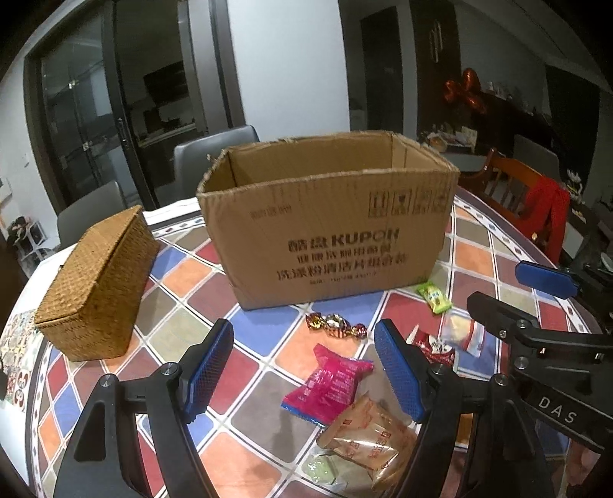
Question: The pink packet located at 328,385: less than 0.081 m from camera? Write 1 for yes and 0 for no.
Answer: 0

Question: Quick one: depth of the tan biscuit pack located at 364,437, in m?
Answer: 0.126 m.

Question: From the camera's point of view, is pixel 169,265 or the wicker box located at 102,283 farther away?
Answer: Pixel 169,265.

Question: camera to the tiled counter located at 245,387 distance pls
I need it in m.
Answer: 0.197 m.

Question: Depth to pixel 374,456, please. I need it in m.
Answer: 0.116 m.

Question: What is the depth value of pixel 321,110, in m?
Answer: 1.135 m.

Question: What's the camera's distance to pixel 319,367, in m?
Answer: 0.181 m.

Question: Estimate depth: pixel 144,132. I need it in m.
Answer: 2.567 m.

